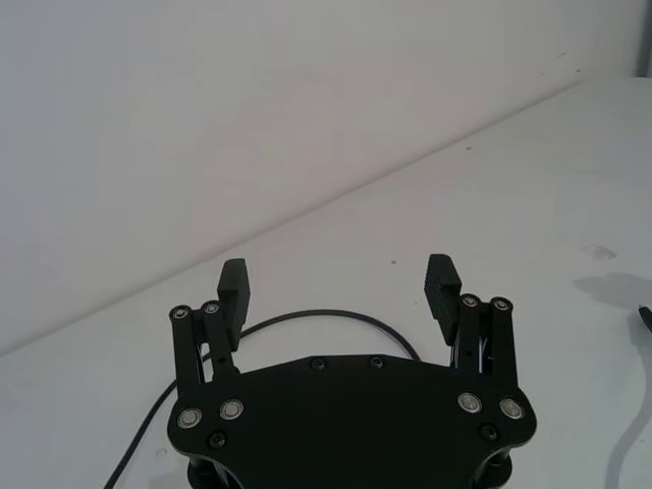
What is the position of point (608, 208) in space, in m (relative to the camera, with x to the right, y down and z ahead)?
(0.316, -0.042, 0.441)

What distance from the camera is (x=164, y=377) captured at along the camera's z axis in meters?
0.360

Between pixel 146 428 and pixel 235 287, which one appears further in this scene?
pixel 146 428

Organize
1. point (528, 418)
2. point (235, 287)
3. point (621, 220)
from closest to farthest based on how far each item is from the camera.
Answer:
point (528, 418) < point (235, 287) < point (621, 220)

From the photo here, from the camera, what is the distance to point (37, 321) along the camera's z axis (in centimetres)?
42.7

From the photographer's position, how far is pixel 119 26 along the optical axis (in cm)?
36.2

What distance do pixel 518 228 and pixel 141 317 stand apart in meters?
0.427

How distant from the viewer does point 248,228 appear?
0.534 metres

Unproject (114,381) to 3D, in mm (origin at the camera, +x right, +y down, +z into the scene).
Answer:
(-196, 126, 370)

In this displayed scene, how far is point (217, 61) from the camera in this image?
16.52 inches

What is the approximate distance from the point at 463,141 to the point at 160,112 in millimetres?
480

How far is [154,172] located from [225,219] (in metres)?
0.104

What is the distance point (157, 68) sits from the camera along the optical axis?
39.5 cm

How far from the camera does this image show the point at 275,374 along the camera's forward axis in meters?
0.112

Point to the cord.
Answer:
(336, 313)

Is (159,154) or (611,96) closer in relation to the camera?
(159,154)

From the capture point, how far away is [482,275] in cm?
37.9
